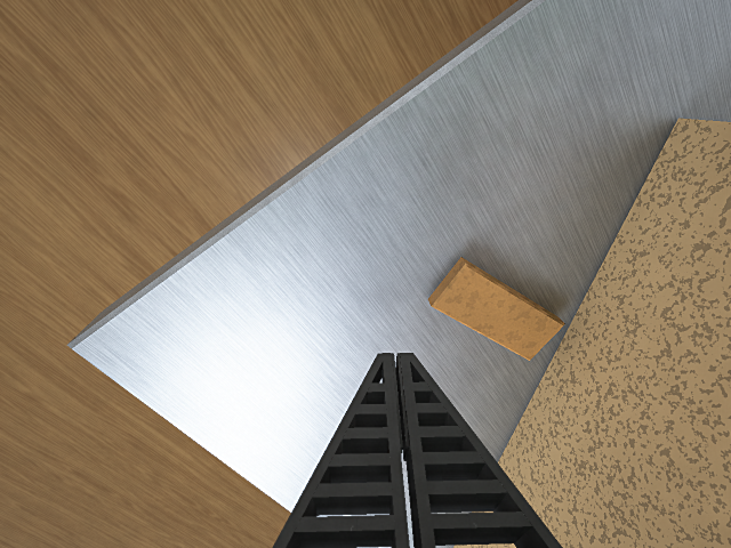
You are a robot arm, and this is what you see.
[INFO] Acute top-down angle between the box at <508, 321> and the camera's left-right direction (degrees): 33
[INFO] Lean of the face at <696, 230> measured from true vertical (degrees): 0
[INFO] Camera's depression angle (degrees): 64
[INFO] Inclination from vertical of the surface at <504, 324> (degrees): 90
